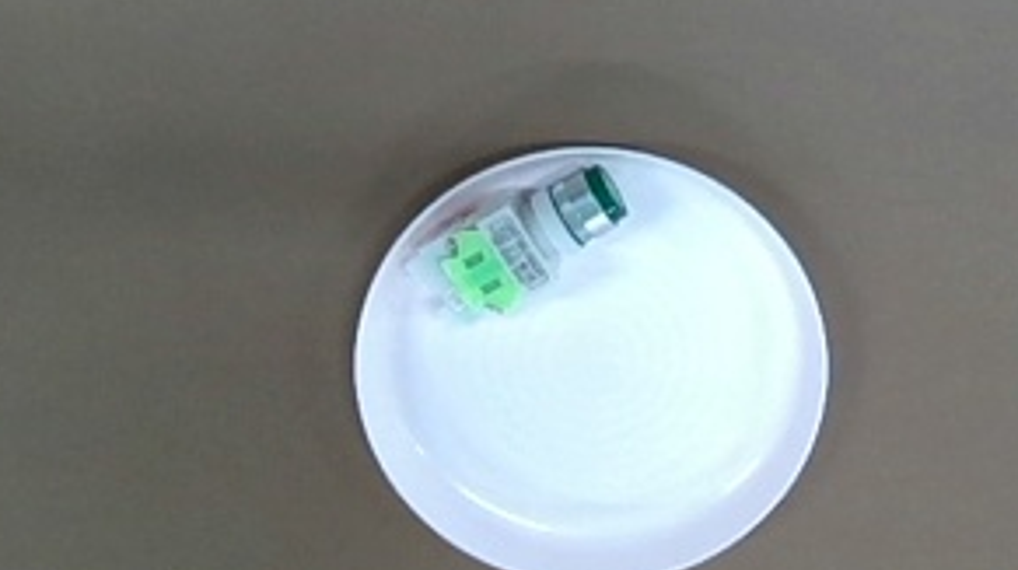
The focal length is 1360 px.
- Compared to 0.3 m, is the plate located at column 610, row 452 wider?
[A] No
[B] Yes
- [A] No
